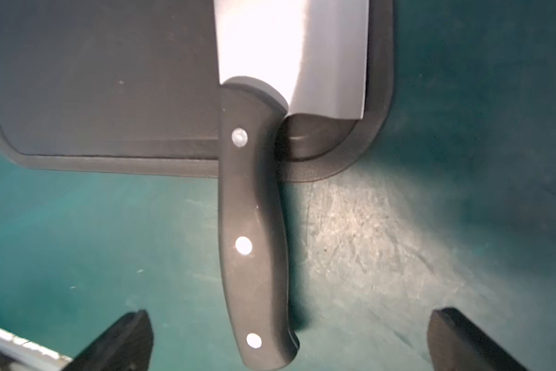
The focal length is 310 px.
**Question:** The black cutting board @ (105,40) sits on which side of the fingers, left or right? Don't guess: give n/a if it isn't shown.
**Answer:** Left.

